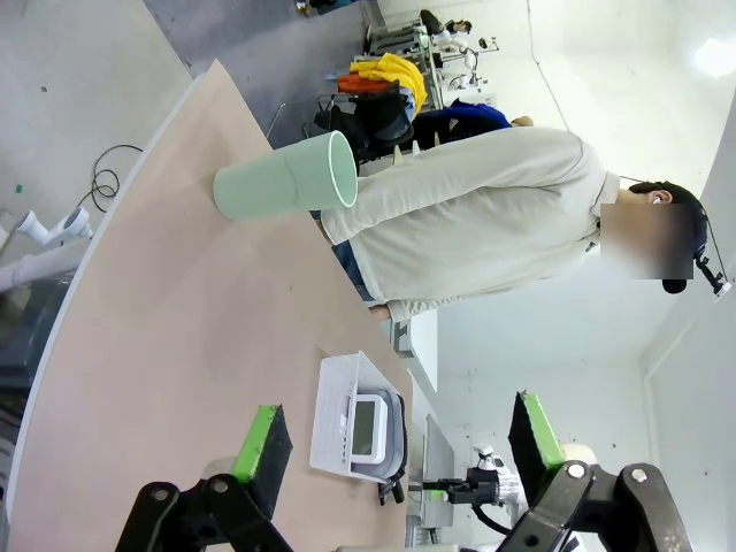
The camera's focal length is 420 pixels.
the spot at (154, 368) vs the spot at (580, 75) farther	spot at (580, 75)
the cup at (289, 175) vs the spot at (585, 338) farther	spot at (585, 338)
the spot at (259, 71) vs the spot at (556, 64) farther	spot at (556, 64)
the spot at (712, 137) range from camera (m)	3.08
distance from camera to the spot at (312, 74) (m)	2.78
